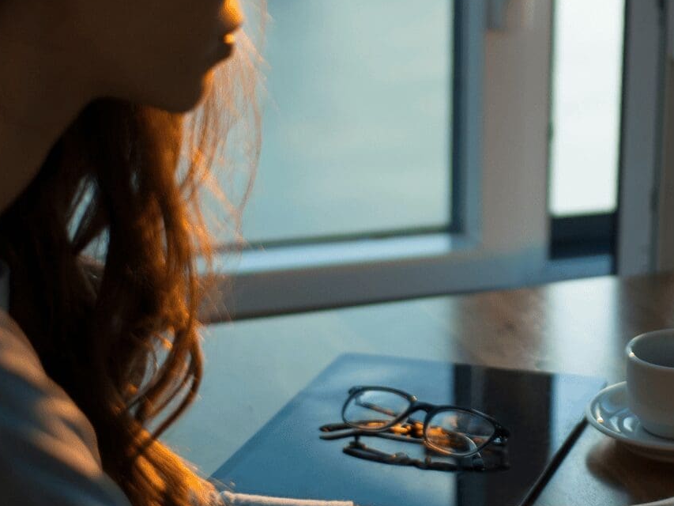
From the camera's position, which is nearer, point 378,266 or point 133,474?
point 133,474

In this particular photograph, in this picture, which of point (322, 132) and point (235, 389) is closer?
point (235, 389)

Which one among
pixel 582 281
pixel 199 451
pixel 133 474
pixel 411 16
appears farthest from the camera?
pixel 411 16

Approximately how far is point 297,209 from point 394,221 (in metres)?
0.16

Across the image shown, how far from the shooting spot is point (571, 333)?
4.31ft

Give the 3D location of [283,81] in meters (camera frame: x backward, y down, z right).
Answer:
(-2.31, -0.27, -0.08)

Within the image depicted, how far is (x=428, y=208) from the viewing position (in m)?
2.40

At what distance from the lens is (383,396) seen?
1.15 metres

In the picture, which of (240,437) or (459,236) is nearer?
(240,437)

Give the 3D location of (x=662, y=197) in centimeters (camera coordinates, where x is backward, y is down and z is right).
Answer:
(-194, -8, 45)

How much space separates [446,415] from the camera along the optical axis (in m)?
1.11

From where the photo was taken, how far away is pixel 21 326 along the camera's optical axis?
3.00 feet

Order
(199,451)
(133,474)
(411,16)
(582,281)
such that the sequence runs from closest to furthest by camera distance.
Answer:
(133,474)
(199,451)
(582,281)
(411,16)

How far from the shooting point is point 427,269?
2352mm

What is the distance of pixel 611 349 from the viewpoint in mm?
1270

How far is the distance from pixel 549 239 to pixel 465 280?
0.21 meters

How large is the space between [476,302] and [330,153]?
39.3 inches

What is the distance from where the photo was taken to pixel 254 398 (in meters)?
1.23

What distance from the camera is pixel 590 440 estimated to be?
3.58 ft

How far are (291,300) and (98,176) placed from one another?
142 centimetres

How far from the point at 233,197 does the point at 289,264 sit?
0.18m

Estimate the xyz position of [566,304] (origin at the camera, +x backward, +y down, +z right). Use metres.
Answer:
(-1.38, 0.05, 0.22)

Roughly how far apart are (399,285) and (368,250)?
0.08 meters
